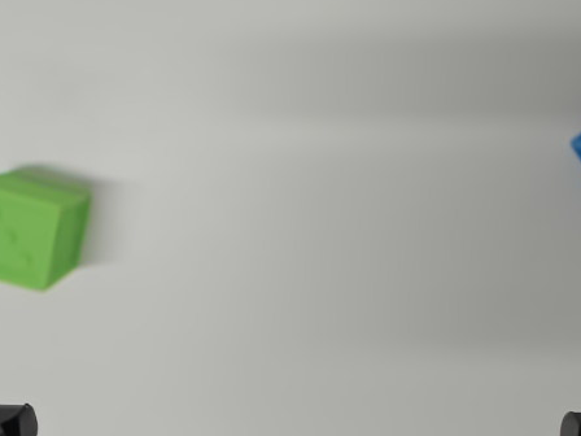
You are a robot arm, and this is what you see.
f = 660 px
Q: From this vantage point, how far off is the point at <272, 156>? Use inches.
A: 16.9 inches.
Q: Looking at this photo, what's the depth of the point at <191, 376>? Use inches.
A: 18.0 inches.
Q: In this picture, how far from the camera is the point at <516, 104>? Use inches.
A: 16.4 inches.
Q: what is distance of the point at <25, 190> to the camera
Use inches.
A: 16.0 inches.
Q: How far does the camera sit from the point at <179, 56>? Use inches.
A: 16.7 inches.
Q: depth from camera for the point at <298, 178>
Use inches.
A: 17.0 inches.
